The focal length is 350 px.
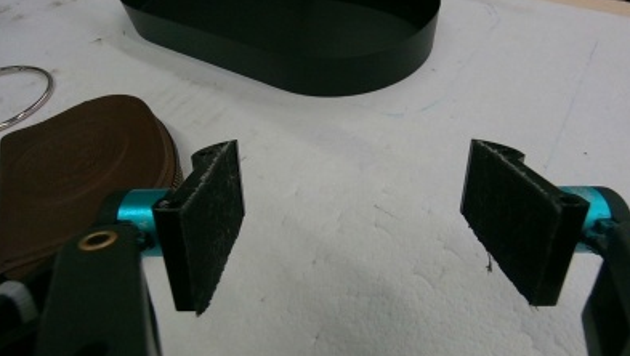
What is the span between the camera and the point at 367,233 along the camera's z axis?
0.551 feet

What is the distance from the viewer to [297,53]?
0.907 ft

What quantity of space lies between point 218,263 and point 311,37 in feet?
0.801

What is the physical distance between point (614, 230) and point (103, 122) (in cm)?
22.6

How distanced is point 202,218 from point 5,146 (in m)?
0.183

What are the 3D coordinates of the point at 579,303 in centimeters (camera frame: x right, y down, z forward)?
(10.7, 5.1, 13.7)

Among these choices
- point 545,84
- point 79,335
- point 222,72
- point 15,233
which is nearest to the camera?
point 79,335

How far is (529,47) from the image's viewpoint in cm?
25.4

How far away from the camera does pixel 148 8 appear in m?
0.352

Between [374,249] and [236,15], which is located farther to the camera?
[236,15]

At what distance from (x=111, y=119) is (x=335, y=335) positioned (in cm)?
16.8

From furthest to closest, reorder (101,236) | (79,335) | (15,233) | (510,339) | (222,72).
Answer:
(222,72), (15,233), (510,339), (101,236), (79,335)

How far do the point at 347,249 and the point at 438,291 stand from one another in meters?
0.044

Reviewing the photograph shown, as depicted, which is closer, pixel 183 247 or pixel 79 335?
pixel 79 335

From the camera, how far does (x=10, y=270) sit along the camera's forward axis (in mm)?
146

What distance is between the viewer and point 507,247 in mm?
88

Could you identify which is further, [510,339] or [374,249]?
[374,249]

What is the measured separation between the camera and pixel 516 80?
23.0 centimetres

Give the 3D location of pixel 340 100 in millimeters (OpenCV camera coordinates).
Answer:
(17, -52, 235)

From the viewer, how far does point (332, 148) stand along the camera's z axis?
20.6 centimetres

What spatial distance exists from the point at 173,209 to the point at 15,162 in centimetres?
16.8

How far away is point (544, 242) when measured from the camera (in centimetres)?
7.4

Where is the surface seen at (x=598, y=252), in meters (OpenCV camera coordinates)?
(0.063, 0.016, 0.074)
